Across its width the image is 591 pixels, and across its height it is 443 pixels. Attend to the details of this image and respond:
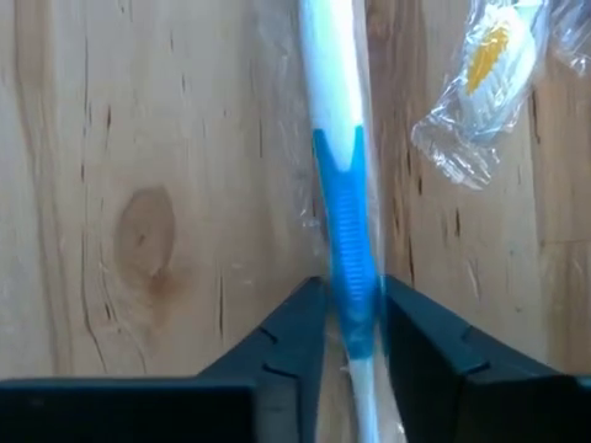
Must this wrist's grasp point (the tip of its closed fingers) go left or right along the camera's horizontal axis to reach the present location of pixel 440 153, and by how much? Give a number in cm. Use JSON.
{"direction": "right", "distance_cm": 2.2}

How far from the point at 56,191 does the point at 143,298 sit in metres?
0.038

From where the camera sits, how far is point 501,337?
0.348 feet

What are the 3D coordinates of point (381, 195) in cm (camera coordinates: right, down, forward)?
(2.3, -0.7, 10.8)

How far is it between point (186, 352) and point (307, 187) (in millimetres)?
56

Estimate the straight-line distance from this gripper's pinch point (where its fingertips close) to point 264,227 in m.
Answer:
0.030

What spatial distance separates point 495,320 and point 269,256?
6.5 cm

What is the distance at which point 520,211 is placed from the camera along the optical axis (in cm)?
10.6

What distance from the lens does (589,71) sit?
104 millimetres

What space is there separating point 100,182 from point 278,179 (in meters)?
0.049

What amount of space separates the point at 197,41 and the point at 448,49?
69mm

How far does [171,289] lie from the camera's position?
4.36 inches

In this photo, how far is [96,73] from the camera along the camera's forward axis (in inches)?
4.41

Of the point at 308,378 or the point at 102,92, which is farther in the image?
the point at 102,92

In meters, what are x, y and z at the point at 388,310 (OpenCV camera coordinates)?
(0.021, 0.020, 0.089)

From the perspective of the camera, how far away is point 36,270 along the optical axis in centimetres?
11.3

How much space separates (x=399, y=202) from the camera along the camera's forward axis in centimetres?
10.7

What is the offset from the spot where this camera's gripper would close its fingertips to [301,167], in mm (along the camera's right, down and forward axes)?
(-15, -33, 0)

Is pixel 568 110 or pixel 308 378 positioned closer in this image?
pixel 308 378

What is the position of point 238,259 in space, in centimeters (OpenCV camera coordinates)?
(-1.5, 1.0, 11.0)

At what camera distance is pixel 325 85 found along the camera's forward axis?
97 mm

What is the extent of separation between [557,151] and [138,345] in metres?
0.127

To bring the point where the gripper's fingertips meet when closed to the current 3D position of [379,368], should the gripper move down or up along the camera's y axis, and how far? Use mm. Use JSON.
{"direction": "down", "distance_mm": 20}

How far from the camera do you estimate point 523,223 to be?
10.6 cm

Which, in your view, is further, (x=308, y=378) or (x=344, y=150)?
(x=344, y=150)
